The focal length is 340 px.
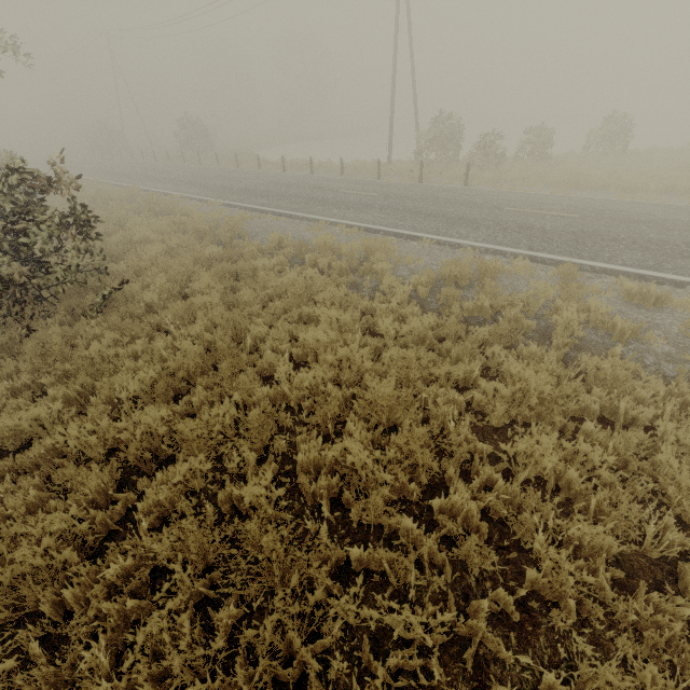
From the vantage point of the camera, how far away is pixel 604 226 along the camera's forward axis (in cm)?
970

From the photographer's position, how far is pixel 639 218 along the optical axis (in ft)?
33.4

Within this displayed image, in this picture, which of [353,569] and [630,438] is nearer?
[353,569]

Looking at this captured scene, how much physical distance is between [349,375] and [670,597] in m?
3.88

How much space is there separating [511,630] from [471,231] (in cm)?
958

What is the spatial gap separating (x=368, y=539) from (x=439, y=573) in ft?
2.32

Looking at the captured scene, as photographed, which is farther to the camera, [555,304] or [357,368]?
[555,304]

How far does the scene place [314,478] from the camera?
3.84 meters

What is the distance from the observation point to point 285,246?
10.2 m

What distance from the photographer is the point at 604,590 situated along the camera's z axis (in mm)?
2998

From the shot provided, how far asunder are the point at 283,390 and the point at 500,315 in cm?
435

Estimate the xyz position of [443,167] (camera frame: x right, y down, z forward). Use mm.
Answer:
(5871, -10554, 20531)

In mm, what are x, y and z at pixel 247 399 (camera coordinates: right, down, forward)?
(-1354, 756, 4789)

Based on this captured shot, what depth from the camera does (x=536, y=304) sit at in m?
6.32

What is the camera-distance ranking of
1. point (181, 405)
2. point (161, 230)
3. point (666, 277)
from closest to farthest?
point (181, 405), point (666, 277), point (161, 230)

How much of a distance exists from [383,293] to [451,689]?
20.7 ft

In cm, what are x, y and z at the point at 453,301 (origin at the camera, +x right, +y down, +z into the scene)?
(224, -90, 712)

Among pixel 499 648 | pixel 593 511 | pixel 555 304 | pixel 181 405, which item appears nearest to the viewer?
pixel 499 648

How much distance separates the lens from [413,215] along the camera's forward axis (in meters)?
11.8

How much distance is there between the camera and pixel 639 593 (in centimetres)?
278

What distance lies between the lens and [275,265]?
8875 millimetres

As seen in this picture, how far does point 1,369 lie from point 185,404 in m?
3.38
